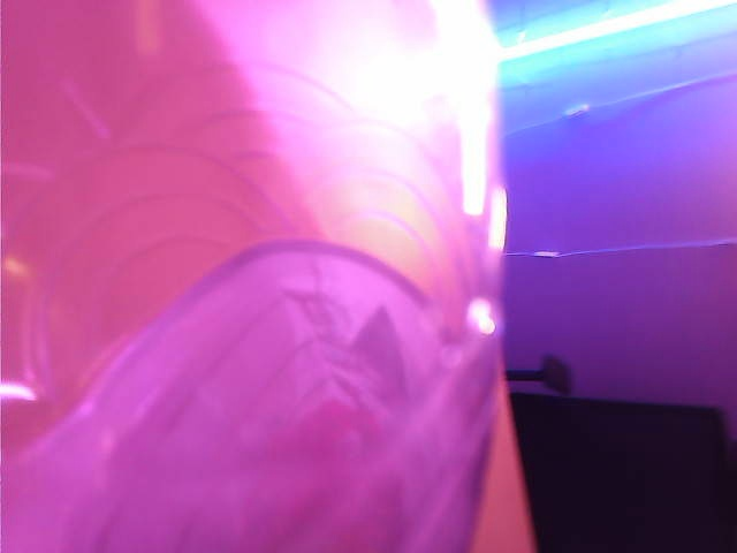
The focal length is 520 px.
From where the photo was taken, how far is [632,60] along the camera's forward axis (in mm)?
1426

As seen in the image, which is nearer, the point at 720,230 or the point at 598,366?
the point at 720,230

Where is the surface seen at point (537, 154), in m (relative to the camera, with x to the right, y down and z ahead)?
(0.492, -0.364, 1.593)

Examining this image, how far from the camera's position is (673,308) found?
149.9cm

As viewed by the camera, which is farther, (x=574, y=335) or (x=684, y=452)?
(x=574, y=335)

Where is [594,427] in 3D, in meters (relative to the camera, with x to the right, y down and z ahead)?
(0.597, 0.416, 1.431)

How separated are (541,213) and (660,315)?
17.54 inches

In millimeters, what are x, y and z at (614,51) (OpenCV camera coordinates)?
(654, -612, 1440)

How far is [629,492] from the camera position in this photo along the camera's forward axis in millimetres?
1358

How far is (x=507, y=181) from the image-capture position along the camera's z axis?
65.07 inches

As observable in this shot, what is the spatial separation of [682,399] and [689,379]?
2.38 inches

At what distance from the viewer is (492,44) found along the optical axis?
157.8 cm

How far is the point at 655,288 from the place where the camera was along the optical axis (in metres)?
1.513

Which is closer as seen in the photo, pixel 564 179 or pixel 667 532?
pixel 667 532

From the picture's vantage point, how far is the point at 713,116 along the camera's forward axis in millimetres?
1375

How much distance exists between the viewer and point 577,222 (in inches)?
62.19

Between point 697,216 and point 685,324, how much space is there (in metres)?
0.305

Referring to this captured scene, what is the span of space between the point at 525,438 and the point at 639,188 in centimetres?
77.8

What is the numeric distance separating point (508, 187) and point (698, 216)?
0.523m

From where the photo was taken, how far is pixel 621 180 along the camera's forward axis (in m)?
1.504

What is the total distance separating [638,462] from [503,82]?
44.55 inches
